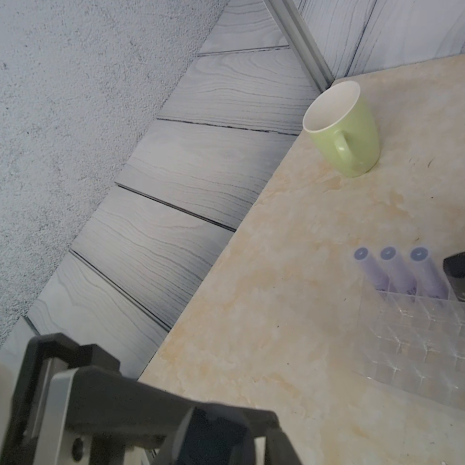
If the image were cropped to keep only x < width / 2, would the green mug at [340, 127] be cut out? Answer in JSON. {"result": "yes"}
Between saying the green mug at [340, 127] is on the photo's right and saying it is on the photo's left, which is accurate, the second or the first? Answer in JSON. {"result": "the first"}
